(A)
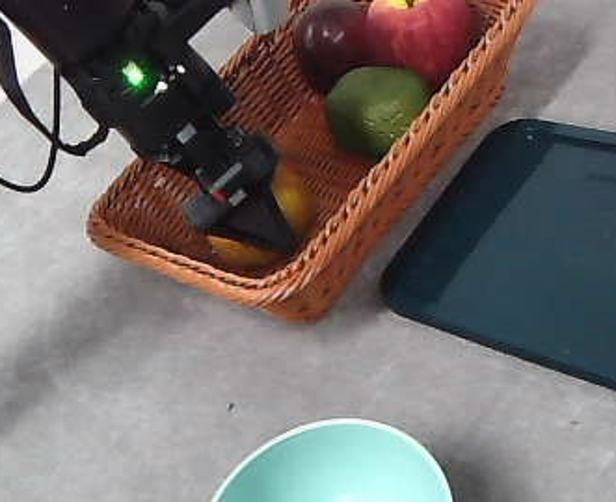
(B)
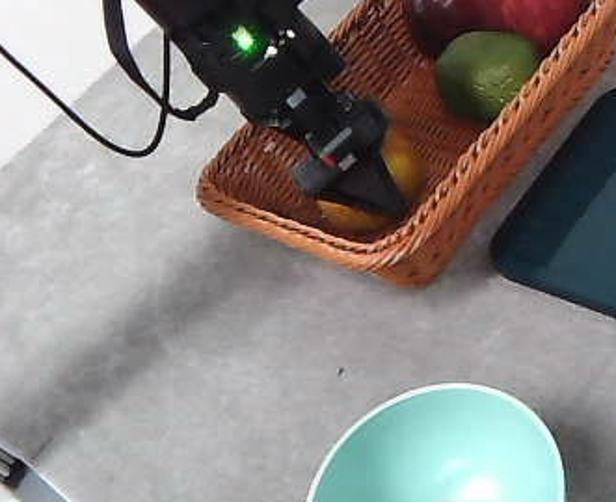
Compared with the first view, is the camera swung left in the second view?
Yes
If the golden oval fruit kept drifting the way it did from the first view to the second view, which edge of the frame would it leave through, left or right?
Right
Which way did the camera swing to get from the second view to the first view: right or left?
Right
